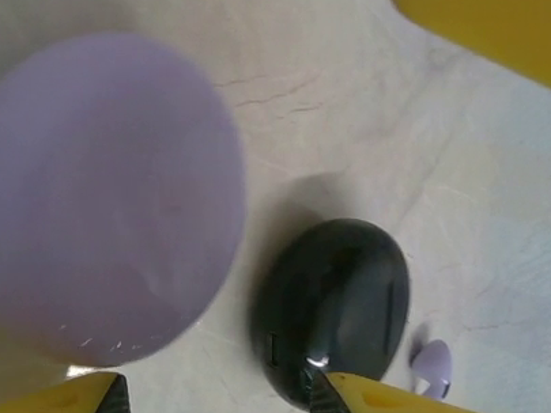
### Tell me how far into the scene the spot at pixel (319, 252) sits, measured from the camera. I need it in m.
Seen from the camera, the spot at pixel (319, 252) lies at a depth of 0.124 m.

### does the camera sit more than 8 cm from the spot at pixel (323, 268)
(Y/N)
Y

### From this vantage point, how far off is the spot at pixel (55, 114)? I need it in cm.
Relative to the camera, the spot at pixel (55, 114) sits at a depth of 8.2 cm.

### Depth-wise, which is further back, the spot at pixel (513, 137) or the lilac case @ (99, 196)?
Comparing how far the spot at pixel (513, 137) and the lilac case @ (99, 196) are from the camera, the farther is the spot at pixel (513, 137).

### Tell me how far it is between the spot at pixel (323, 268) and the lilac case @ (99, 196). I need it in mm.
The straight-line distance between the spot at pixel (323, 268) and the lilac case @ (99, 196) is 55 mm.

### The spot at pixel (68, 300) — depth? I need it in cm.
From the lens, the spot at pixel (68, 300) is about 8.6 cm away.

